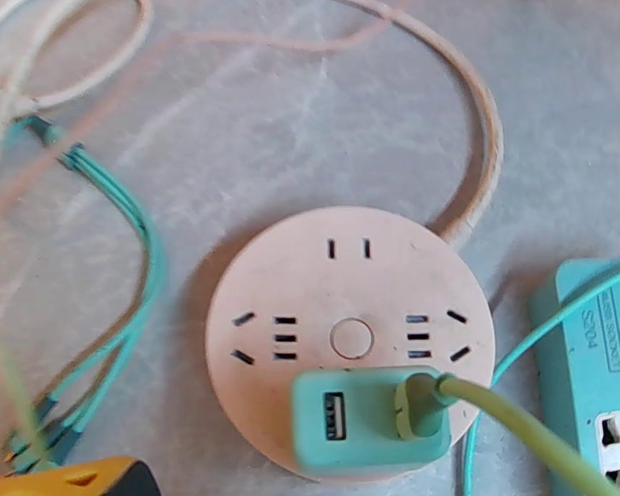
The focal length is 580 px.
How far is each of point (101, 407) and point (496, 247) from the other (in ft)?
0.586

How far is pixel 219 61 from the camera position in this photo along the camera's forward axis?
27.9cm

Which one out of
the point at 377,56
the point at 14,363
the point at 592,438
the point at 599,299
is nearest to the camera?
the point at 592,438

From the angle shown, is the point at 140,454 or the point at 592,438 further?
the point at 140,454

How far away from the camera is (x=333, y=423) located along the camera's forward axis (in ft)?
0.470

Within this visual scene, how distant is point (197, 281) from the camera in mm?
232

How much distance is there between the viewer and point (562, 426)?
7.43 inches

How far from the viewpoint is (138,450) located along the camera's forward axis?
8.08 inches

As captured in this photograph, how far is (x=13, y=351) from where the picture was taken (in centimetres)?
21.9

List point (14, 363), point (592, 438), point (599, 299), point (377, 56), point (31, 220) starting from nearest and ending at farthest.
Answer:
point (592, 438), point (599, 299), point (14, 363), point (31, 220), point (377, 56)

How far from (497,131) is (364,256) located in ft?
0.340

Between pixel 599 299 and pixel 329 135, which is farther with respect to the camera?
pixel 329 135

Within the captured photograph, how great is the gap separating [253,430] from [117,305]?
3.35 inches

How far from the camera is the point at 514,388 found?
0.696 ft

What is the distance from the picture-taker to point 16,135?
0.863 ft

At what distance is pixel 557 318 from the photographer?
0.190 metres

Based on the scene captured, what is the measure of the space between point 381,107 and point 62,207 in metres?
0.158

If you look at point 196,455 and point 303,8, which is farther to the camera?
point 303,8

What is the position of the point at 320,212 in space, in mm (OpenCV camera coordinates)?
(4, -13, 216)

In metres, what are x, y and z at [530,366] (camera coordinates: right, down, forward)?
(0.087, 0.049, 0.216)

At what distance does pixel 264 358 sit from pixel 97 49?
19.9cm

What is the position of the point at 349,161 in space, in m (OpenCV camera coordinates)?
(0.017, -0.038, 0.254)

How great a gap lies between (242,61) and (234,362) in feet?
0.520
